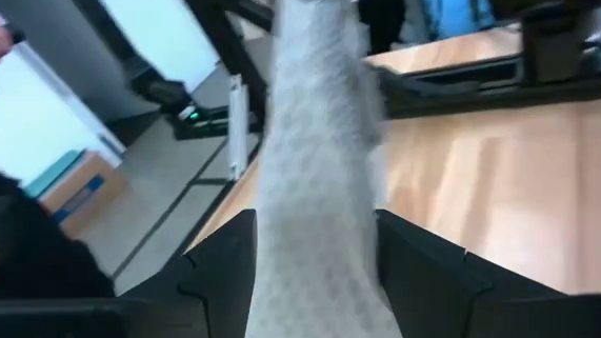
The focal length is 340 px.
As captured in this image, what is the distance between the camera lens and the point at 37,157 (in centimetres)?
274.7

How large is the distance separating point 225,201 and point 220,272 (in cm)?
40.5

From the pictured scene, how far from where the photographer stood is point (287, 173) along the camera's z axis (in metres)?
0.10

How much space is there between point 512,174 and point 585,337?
29.1cm

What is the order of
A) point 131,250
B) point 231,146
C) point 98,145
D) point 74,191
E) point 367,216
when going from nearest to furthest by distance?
point 367,216 < point 231,146 < point 131,250 < point 74,191 < point 98,145

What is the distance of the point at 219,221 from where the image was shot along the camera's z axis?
43.2cm

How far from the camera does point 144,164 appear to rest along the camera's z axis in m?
3.02

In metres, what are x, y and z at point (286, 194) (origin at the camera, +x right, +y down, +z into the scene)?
(-0.004, 0.008, 0.102)

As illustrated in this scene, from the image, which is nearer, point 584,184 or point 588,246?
point 588,246

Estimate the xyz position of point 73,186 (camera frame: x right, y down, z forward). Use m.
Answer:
(-1.703, 0.134, 2.487)

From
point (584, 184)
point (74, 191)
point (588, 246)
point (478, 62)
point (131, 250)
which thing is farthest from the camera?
point (74, 191)

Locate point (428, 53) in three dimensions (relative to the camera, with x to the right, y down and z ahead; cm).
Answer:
(19.1, -17.3, 51.4)

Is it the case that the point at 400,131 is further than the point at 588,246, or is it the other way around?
the point at 400,131

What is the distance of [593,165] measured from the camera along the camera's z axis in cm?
26.7

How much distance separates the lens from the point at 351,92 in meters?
0.10

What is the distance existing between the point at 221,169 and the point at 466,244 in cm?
219.8

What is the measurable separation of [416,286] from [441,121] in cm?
34.3

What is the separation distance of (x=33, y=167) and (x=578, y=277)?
11.327ft

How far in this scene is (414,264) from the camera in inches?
3.20

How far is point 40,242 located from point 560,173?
0.84 meters

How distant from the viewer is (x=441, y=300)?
7.1 cm

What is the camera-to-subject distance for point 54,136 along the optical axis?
284.6 cm

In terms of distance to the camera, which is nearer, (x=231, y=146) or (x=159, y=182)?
(x=231, y=146)
